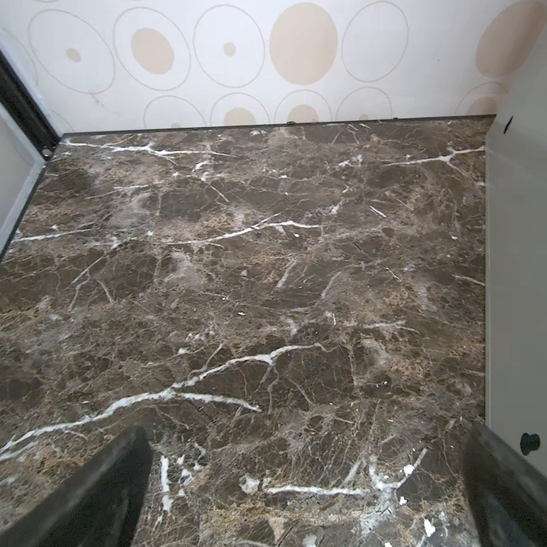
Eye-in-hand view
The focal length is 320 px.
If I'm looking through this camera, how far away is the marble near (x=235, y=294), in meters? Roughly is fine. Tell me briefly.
About 0.36 m from the camera.
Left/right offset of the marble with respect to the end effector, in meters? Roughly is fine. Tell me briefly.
Just about 0.08 m to the left.
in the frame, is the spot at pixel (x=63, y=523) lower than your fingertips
Yes.
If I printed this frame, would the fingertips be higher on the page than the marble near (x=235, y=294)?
No.
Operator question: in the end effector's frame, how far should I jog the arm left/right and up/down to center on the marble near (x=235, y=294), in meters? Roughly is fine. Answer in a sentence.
It's 0.08 m to the left and 0.10 m down in the gripper's frame.
